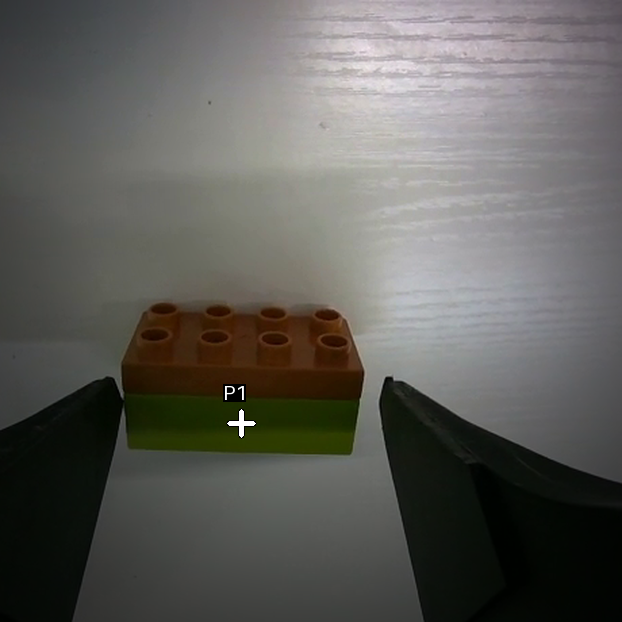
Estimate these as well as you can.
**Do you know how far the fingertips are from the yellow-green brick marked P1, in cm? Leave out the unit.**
0.9

